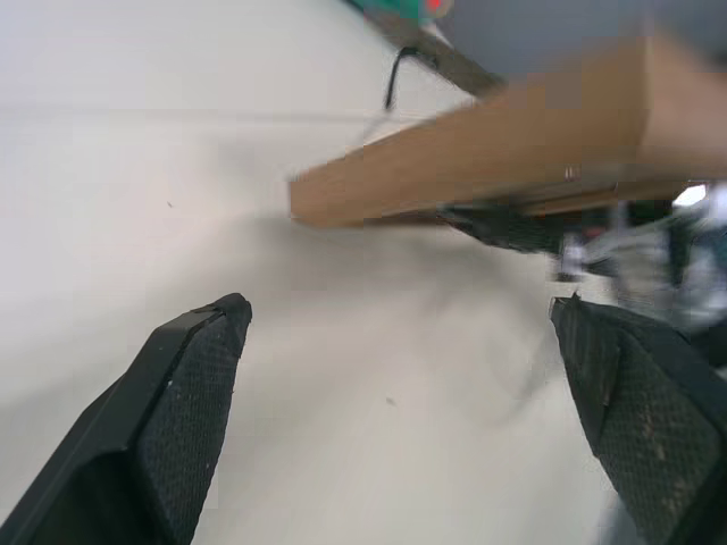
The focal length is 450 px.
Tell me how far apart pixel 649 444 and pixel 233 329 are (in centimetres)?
7.7

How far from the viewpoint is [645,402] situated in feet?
0.225

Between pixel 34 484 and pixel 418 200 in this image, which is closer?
pixel 34 484

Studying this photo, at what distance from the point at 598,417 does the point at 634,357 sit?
16 mm

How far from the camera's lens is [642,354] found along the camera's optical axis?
0.070 m

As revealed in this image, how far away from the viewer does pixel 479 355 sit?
0.332 m

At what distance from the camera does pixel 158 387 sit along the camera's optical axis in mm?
64

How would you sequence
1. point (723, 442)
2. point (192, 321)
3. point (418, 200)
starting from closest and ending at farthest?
1. point (723, 442)
2. point (192, 321)
3. point (418, 200)

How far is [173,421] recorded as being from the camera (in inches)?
2.58

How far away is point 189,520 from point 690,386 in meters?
0.076

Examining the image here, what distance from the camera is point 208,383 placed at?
7.9 cm

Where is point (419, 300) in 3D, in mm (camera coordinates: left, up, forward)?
(-41, -19, 328)

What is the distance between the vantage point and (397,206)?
0.539 ft

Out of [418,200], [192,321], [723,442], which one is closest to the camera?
[723,442]

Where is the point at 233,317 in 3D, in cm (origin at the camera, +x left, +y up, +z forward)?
(2.8, -0.9, 9.5)

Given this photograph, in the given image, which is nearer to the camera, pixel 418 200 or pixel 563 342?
pixel 563 342

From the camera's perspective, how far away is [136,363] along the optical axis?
0.226 ft

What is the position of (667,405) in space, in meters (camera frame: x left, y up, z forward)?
(-0.044, -0.019, 0.064)

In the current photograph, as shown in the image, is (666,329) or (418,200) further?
(418,200)

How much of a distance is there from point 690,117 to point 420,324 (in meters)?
0.225

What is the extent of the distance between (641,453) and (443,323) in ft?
0.858

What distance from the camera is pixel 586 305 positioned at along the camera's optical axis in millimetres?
89
